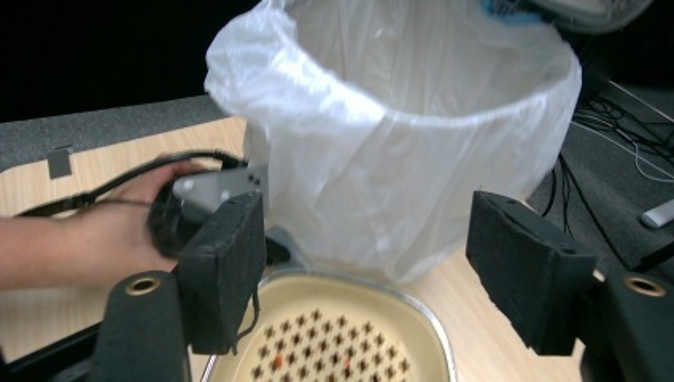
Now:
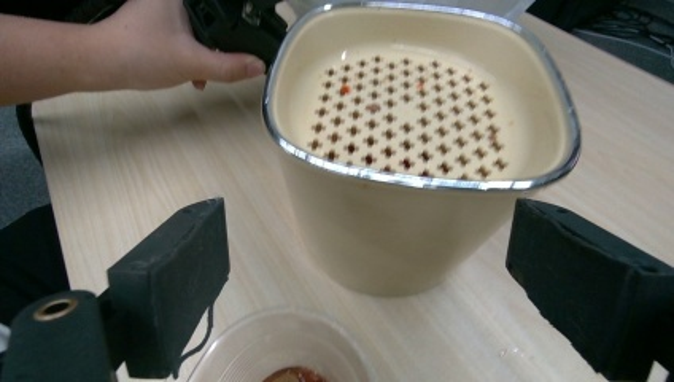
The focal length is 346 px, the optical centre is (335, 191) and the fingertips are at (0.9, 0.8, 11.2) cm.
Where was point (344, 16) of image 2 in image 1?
[288, 285]
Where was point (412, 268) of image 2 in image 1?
out of view
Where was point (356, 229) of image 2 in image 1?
out of view
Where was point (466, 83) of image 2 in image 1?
[390, 360]
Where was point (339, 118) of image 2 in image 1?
out of view
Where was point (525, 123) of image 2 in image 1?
out of view
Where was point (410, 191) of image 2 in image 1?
out of view
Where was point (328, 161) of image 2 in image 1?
out of view
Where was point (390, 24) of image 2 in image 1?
[329, 288]
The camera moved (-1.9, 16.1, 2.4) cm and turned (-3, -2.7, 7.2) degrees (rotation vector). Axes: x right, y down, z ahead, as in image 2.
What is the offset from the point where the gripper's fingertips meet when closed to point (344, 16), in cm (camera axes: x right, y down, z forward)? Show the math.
Match in image 1: (288, 285)
Lens distortion: small
With the camera's turn undone = (288, 285) rotated by (3, 2.7, -7.2) degrees = (316, 269)
Parallax in y = 269 − 16 = 253 px
Pixels from centre = 269 − 191 = 78 px
Depth = (focal length × move down − pixels from centre × move ahead) ÷ parallax = (346 × 16.1 − 78 × 2.4) ÷ 253 = (5570.6 − 187.2) ÷ 253 = 5383.4 ÷ 253 = 21.3 cm
Right of the camera = (x − centre x) × depth ÷ focal length = (344 − 335) × 21.3 ÷ 346 = 0.6 cm
Down from the camera = (y − centre y) × depth ÷ focal length = (16 − 191) × 21.3 ÷ 346 = -10.8 cm
From the fingertips = (right, down, depth) − fingertips = (0.6, -10.8, 21.3) − (0.9, 0.8, 11.2) = (-0.3, -11.6, 10.1) cm
Between the fingers? no
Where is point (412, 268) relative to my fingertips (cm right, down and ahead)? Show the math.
Match in image 1: out of view, so can't triangulate
Estimated depth ≈ 19.3 cm
Right of the camera = (x − centre x) × depth ÷ focal length = (412 − 335) × 19.3 ÷ 346 = 4.3 cm
Down from the camera = (y − centre y) × depth ÷ focal length = (268 − 191) × 19.3 ÷ 346 = 4.3 cm
From the fingertips = (right, down, depth) − fingertips = (4.3, 4.3, 19.3) − (0.9, 0.8, 11.2) = (3.4, 3.5, 8.1) cm
Between the fingers? no
